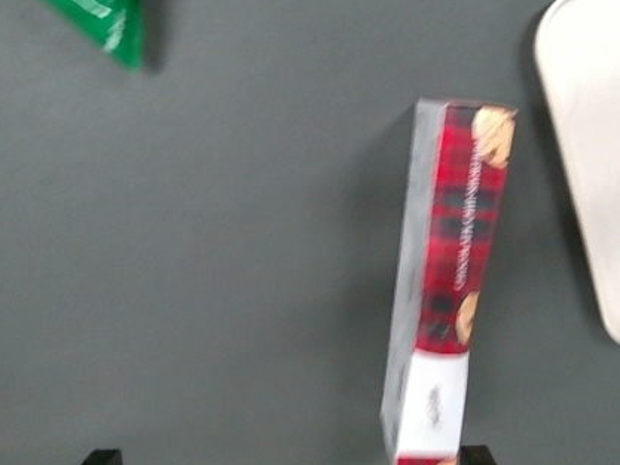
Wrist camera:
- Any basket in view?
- no
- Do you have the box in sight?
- yes
